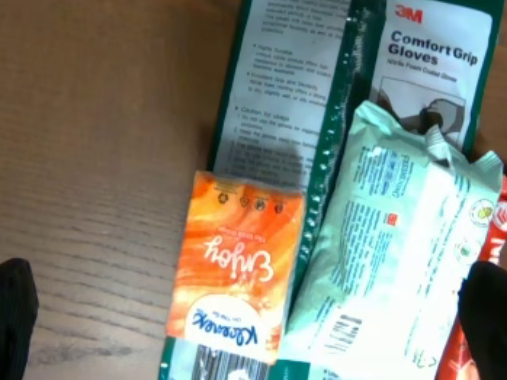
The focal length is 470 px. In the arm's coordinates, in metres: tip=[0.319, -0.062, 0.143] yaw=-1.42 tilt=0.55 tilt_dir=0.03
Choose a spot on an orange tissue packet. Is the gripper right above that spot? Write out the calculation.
Orange tissue packet: at (243, 234)
Going straight down, the gripper lands at: (224, 221)
Offset right in the picture ~ 0.008 m
Offset up in the picture ~ -0.005 m
Picture right, in the arm's axes = (cos(yaw), sin(yaw)) = (cos(-1.42), sin(-1.42)) = (0.150, -0.989)
Picture up, in the arm's axes = (-sin(yaw), cos(yaw)) = (0.989, 0.150)
Move = offset right * picture right + offset up * picture up = 0.008 * (0.150, -0.989) + (-0.005) * (0.989, 0.150) = (-0.004, -0.009) m
Target = tip + move = (0.319, -0.062) + (-0.004, -0.009) = (0.315, -0.071) m
Length of the move = sqrt((-0.004)**2 + (-0.009)**2) = 0.010 m
Lined up (within 0.02 m)? 0.010 < 0.02, so yes
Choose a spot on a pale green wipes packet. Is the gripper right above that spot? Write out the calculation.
Pale green wipes packet: at (413, 199)
Going straight down, the gripper lands at: (224, 221)
Offset right in the picture ~ 0.086 m
Offset up in the picture ~ 0.009 m
Picture right, in the arm's axes = (cos(yaw), sin(yaw)) = (cos(-1.42), sin(-1.42)) = (0.150, -0.989)
Picture up, in the arm's axes = (-sin(yaw), cos(yaw)) = (0.989, 0.150)
Move = offset right * picture right + offset up * picture up = 0.086 * (0.150, -0.989) + 0.009 * (0.989, 0.150) = (0.022, -0.084) m
Target = tip + move = (0.319, -0.062) + (0.022, -0.084) = (0.341, -0.146) m
Length of the move = sqrt(0.022**2 + (-0.084)**2) = 0.087 m
Lined up (within 0.02 m)? 0.087 >= 0.02, so no
